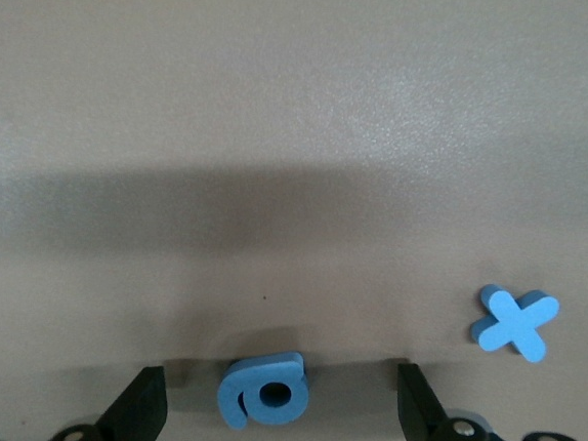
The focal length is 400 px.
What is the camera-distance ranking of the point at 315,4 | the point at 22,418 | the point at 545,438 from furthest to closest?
the point at 22,418, the point at 315,4, the point at 545,438

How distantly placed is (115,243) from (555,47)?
0.163 m

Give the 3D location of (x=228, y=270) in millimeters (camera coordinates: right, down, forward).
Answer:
(-23, 18, 141)

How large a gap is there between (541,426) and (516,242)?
0.236 ft

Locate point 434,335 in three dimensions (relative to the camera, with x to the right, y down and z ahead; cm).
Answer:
(5.1, 4.2, 14.1)

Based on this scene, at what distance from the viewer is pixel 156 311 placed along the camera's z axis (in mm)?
144

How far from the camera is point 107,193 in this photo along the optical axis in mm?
140

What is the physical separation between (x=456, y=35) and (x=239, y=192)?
0.290ft

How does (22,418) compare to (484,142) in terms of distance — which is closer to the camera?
(484,142)

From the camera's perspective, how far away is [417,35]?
0.128 metres

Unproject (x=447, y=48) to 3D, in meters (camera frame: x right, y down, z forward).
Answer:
(0.050, -0.056, 0.128)

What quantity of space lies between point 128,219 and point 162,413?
2.85 inches

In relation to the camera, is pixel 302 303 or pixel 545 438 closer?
pixel 545 438

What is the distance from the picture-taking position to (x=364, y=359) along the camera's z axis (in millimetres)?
143

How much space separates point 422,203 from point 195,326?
0.092m

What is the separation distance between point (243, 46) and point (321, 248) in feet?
0.237

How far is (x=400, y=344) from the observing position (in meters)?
0.142

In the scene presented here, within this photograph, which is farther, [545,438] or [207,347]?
[207,347]

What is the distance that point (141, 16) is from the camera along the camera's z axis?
13.2 cm

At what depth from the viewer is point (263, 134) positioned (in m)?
0.135

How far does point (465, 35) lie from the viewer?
12.8cm

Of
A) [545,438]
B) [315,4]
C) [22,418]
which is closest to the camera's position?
[545,438]

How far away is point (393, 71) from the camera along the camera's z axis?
5.12 inches
